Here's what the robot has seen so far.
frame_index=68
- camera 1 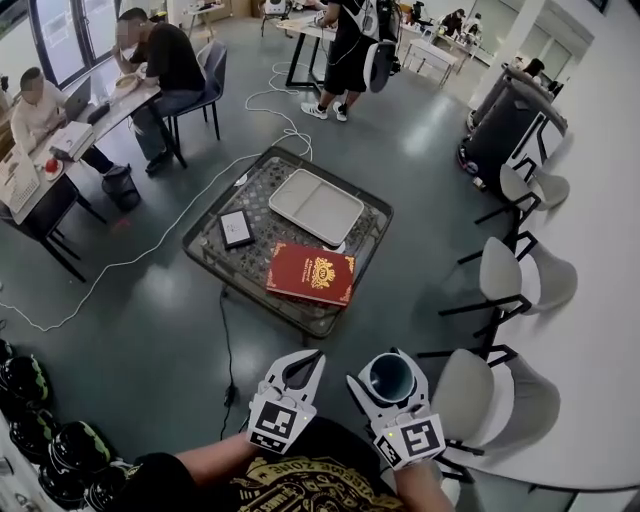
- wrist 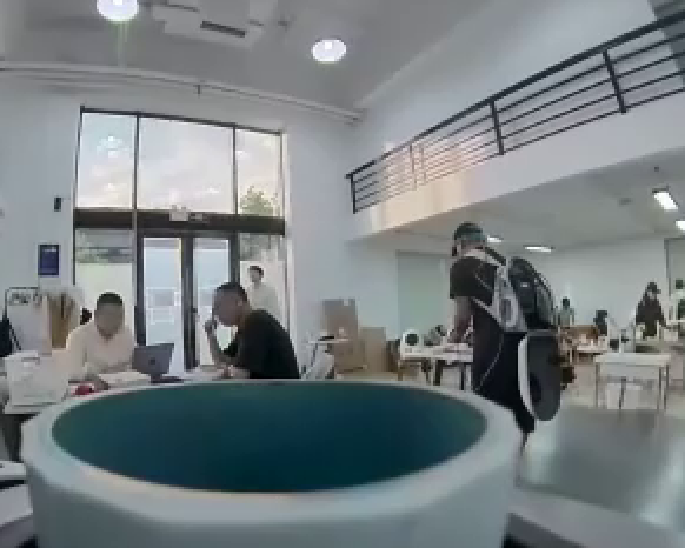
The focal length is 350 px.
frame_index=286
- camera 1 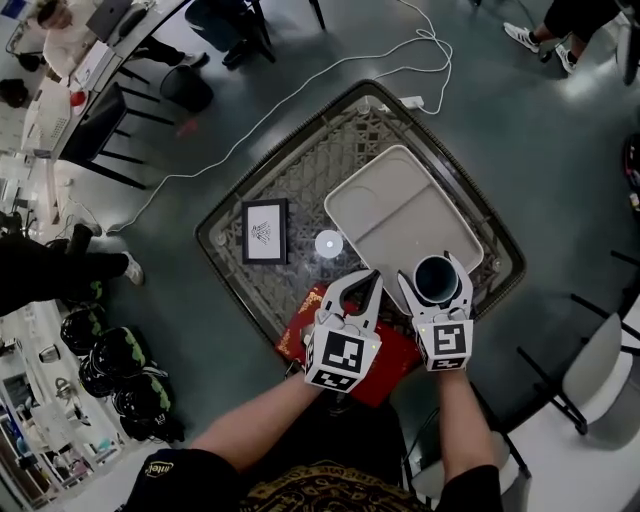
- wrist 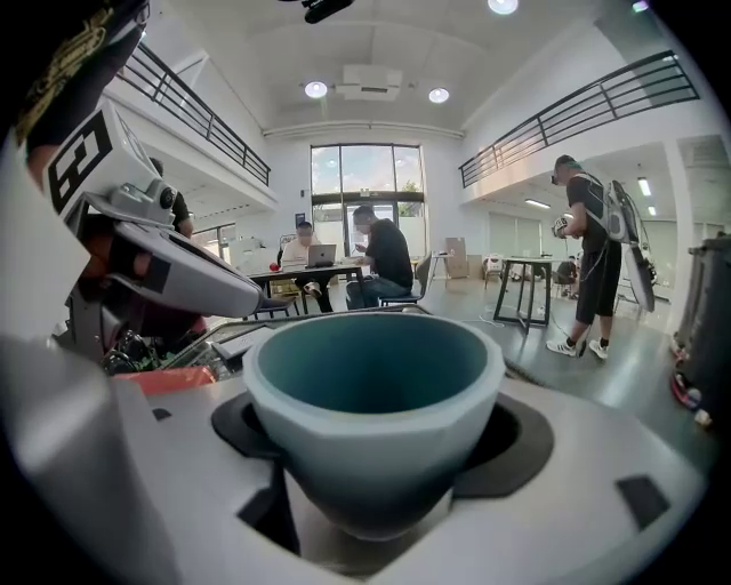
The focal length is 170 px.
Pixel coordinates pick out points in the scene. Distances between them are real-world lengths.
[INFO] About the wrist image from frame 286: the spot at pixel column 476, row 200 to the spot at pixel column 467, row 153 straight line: 1.7 metres.
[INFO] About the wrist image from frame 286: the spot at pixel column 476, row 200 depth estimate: 4.4 metres.
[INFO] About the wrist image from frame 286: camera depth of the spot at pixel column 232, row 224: 4.5 metres.
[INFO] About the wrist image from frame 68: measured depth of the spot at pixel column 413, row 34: 4.9 metres.
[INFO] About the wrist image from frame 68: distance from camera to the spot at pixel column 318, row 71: 5.9 metres.
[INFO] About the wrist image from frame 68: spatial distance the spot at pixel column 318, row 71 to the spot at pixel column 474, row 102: 2.8 metres.
